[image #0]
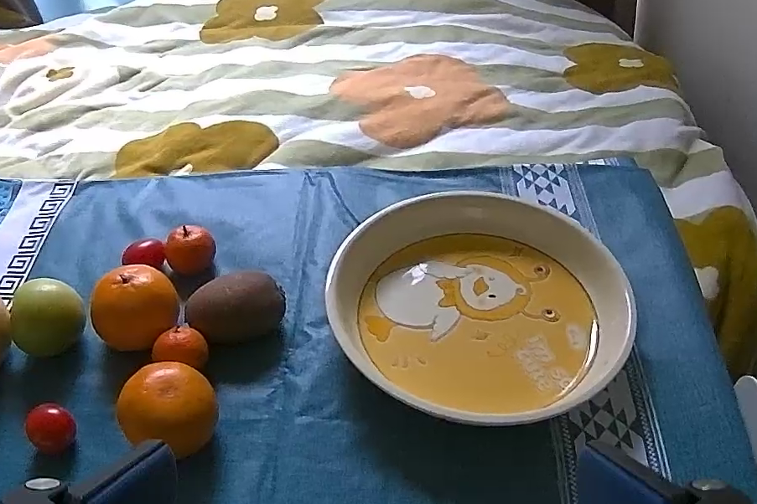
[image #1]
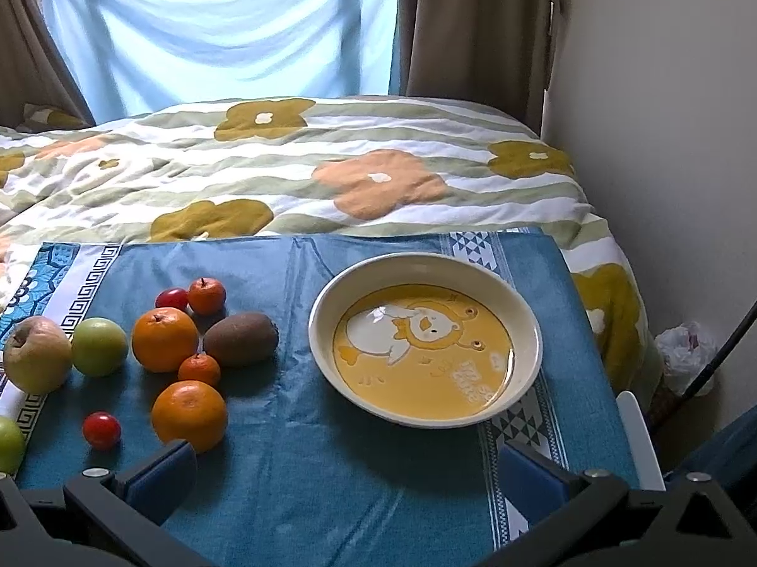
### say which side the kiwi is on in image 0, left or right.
left

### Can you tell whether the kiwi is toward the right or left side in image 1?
left

